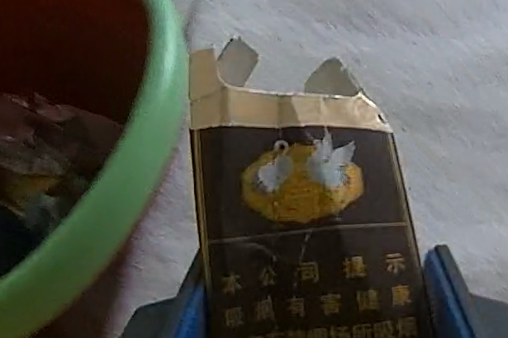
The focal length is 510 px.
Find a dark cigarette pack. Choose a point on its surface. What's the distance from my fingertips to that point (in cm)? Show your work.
Where the fingertips would meet: pixel (325, 264), depth ≈ 13.1 cm
Dark cigarette pack: pixel (307, 240), depth ≈ 10.9 cm
Ahead = object depth − fingertip depth = 10.9 − 13.1 = -2.2 cm
Right of the fingertips ≈ -0.4 cm
Down from the fingertips ≈ -1.1 cm
Distance = √(ahead² + right² + down²) = √((-2.2)² + (-0.4)² + (-1.1)²) = 2.5 cm
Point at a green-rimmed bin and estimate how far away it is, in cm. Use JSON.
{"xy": [154, 141], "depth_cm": 17.9}
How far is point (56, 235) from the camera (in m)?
0.149
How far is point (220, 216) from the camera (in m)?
0.107
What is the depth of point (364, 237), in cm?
11.2
